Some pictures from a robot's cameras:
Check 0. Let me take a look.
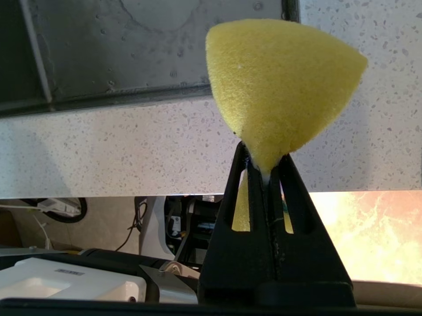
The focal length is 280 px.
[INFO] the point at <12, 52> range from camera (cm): 55
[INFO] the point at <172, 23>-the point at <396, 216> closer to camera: point at <172, 23>
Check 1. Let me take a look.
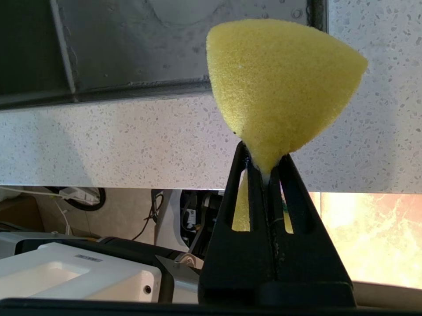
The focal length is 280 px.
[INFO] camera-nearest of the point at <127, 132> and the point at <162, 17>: point at <127, 132>
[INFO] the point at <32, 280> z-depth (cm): 37
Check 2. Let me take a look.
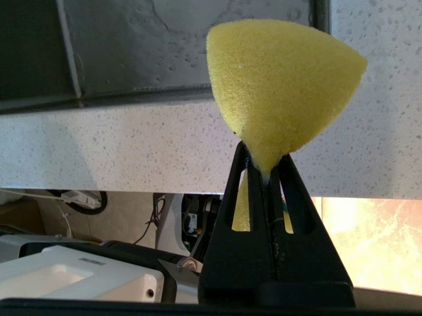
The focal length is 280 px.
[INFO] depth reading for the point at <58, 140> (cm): 39
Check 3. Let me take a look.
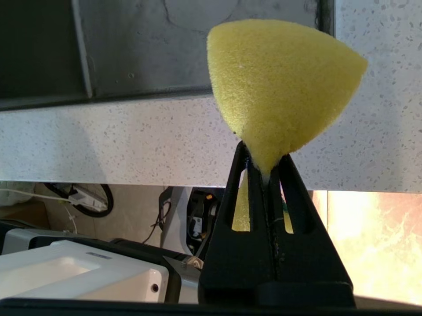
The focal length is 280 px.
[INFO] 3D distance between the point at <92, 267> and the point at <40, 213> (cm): 159
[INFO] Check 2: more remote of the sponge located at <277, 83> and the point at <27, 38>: point at <27, 38>
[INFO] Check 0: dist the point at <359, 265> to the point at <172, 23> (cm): 123
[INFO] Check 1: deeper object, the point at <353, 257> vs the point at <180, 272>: point at <353, 257>
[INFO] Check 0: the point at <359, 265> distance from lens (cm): 119
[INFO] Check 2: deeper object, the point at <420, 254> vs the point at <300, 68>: point at <420, 254>
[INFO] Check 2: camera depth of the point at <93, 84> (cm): 61
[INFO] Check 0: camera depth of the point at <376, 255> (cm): 116
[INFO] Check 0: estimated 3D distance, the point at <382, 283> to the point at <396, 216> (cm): 31
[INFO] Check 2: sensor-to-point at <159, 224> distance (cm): 121
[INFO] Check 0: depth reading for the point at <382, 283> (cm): 117
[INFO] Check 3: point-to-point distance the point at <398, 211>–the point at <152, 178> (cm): 113
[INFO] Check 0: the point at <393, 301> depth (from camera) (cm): 117
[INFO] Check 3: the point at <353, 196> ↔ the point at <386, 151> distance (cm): 101
